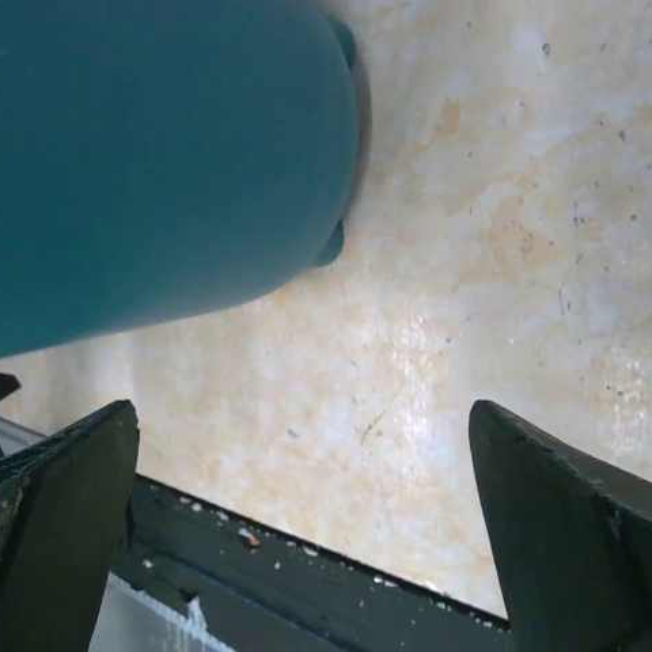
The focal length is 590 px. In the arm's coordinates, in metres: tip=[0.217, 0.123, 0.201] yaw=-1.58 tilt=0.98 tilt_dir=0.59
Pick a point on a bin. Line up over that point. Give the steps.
Bin: at (53, 163)
Where the gripper would land: (552, 340)
Offset right in the image ≈ -0.092 m
Offset up in the image ≈ 0.068 m
Image right, in the arm's axes = (cos(yaw), sin(yaw)) = (cos(-1.58), sin(-1.58)) = (-0.009, -1.000)
Image up, in the arm's axes = (-sin(yaw), cos(yaw)) = (1.000, -0.009)
Move = offset right * image right + offset up * image up = -0.092 * (-0.009, -1.000) + 0.068 * (1.000, -0.009) = (0.069, 0.091) m
New position = tip + move = (0.217, 0.123) + (0.069, 0.091) = (0.286, 0.214) m
Distance to move = sqrt(0.069^2 + 0.091^2) = 0.114 m
Lined up before moving (within 0.02 m)? 0.114 >= 0.02, so no
